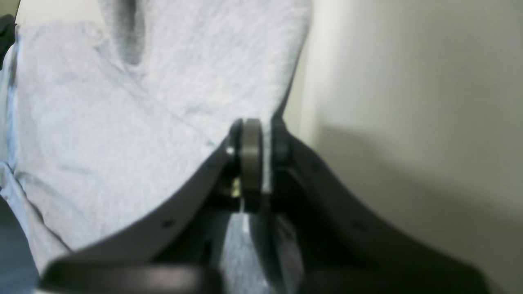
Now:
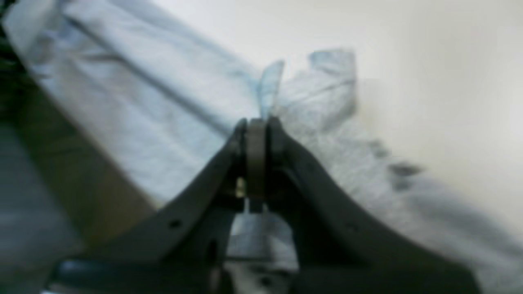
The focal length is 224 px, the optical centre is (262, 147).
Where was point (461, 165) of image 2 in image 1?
hidden
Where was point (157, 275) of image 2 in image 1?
on the gripper
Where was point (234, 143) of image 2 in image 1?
on the gripper
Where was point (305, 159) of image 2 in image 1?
on the gripper
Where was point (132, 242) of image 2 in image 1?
on the gripper
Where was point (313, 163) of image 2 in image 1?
on the gripper
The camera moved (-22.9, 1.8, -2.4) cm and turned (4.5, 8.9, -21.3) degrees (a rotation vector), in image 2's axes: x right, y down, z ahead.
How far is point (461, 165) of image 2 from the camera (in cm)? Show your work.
In image 1: hidden, so can't triangulate
Depth by eye ≈ 14.8 cm
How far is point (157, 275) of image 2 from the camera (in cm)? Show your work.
In image 1: it moves with the camera, so can't triangulate
Depth by eye ≈ 3.8 cm
